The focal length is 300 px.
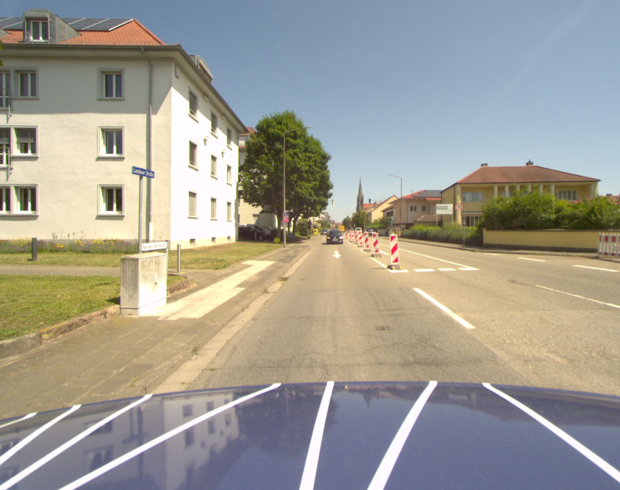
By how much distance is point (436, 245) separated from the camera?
23517mm

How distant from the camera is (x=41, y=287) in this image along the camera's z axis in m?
7.90

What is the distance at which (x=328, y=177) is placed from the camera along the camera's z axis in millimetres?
27374

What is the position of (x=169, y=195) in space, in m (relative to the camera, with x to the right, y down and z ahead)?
(-7.19, -2.61, 16.19)

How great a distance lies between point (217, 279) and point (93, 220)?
36.0 ft

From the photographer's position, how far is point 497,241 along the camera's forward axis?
18802 millimetres

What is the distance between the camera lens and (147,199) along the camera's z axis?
16.2 m

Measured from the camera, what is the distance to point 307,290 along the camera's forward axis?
8.43 meters

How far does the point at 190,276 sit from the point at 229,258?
477 cm

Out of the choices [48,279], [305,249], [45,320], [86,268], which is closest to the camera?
[45,320]

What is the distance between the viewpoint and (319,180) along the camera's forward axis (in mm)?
28143

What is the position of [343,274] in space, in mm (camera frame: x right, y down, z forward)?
(1209, 1012, 10477)

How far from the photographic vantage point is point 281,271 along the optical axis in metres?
11.7

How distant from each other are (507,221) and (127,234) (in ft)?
71.9

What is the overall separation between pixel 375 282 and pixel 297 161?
729 inches

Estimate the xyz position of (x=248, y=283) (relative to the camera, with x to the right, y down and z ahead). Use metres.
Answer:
(-1.75, 1.12, 9.11)

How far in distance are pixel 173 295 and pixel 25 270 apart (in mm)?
7718

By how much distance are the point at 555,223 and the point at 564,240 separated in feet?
4.50

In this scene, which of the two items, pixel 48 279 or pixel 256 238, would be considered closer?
pixel 48 279

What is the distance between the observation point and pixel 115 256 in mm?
14426

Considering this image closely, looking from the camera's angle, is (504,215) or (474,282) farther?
(504,215)

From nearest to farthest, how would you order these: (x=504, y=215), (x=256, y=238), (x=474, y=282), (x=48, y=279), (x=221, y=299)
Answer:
(x=221, y=299) < (x=474, y=282) < (x=48, y=279) < (x=504, y=215) < (x=256, y=238)
